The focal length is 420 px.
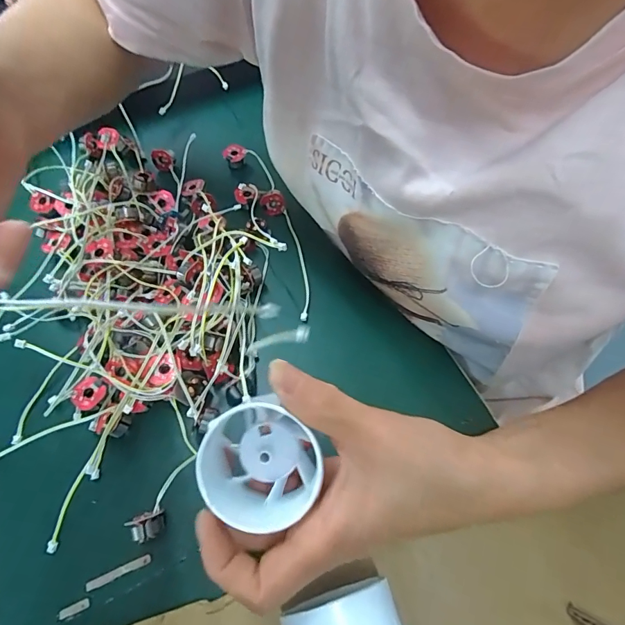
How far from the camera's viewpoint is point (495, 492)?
0.169 m

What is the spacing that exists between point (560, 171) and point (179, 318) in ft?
0.699

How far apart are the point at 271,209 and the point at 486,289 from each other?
0.197 meters

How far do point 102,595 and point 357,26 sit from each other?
298 millimetres

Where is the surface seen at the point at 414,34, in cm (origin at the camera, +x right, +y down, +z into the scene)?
(3.9, -10.7, 16.3)

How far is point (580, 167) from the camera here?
0.138 m

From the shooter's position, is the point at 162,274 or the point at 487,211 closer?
the point at 487,211

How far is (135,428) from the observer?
256 millimetres

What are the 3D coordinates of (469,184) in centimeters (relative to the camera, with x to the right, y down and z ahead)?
(6.1, -4.9, 16.3)

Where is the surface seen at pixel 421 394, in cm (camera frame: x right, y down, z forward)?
(6.7, 5.0, 25.8)

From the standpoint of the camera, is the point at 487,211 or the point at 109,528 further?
the point at 109,528

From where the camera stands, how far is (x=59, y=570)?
0.734ft

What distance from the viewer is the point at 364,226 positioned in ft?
0.752

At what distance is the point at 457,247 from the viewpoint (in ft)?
0.636

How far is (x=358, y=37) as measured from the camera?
0.180 metres

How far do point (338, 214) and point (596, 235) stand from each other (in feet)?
0.430

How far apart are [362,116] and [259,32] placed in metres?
0.078

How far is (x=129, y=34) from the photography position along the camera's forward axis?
262 mm

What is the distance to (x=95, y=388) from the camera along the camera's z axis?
263mm

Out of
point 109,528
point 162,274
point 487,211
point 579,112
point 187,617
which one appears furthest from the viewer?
point 162,274

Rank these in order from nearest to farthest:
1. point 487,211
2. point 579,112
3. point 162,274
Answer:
point 579,112 → point 487,211 → point 162,274

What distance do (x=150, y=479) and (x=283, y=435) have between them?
4.20 inches

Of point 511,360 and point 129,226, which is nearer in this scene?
point 511,360
